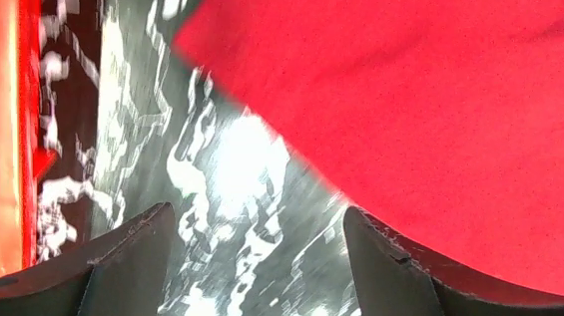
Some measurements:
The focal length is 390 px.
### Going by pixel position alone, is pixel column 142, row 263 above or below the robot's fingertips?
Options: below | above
below

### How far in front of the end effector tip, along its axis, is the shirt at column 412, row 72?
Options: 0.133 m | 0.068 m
0.133 m

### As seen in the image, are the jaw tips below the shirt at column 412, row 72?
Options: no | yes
yes

